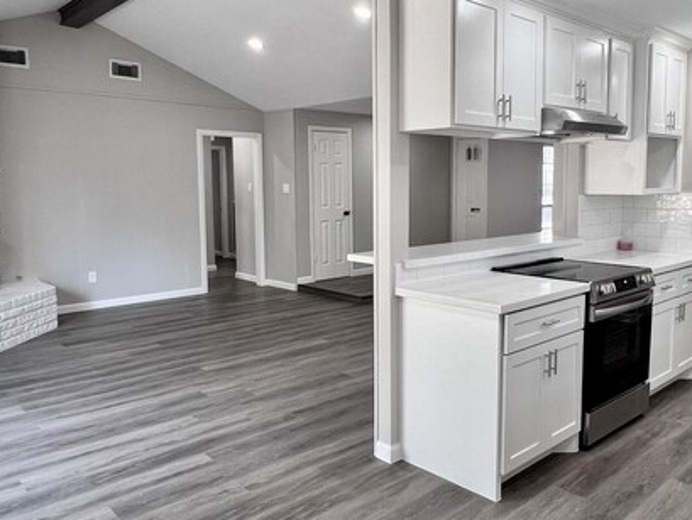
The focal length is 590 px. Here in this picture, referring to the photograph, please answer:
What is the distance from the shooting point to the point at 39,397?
13.8 feet

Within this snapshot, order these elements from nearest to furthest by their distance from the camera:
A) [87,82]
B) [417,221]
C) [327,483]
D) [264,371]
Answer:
[327,483] → [264,371] → [87,82] → [417,221]

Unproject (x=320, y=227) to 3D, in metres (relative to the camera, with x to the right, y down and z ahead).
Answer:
(-0.33, -0.45, 8.00)

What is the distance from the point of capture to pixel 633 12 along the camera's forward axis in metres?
3.42

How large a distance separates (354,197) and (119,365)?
4390mm

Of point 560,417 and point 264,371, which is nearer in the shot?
point 560,417

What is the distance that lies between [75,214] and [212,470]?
444 centimetres

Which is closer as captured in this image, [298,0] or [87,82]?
[298,0]

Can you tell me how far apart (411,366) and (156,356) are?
2795 mm

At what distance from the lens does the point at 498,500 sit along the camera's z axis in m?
2.71

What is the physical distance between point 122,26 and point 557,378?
584 centimetres

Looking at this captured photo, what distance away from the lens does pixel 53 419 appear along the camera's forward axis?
3.84 m

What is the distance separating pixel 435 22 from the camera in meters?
2.73

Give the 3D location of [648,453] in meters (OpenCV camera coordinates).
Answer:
(1.65, 1.05, 3.14)

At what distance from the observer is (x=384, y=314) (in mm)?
3054

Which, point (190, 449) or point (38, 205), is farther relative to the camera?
point (38, 205)

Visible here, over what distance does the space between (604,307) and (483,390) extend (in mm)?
941

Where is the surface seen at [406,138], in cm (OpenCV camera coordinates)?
(32, -63, 300)

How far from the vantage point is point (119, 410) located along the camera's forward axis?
3943mm

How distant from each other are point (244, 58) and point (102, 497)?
481 cm

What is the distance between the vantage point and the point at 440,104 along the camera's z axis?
2.74m

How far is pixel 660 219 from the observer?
4.44m

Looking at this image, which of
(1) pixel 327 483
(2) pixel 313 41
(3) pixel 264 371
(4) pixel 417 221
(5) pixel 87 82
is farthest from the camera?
(4) pixel 417 221
